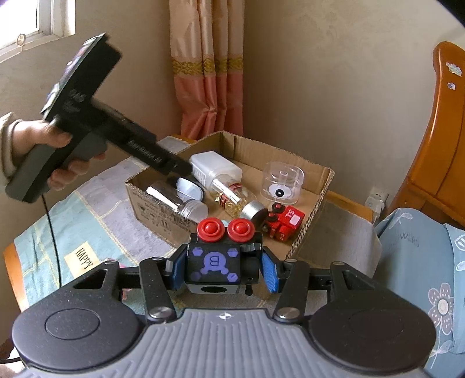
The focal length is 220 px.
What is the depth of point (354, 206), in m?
0.395
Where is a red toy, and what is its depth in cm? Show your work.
Location: (283, 221)
Edge pixels: (275, 238), (291, 205)
Apparent span = sqrt((291 - 275)^2 + (238 - 205)^2) = 37 px
Real span: about 5.4 cm
Distance from the camera = focal length * real span / apparent span = 220 * 5.4 / 37 = 32.1 cm
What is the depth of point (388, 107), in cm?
57.9
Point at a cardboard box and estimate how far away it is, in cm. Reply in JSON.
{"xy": [249, 154], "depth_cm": 45.0}
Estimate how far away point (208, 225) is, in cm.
13.6
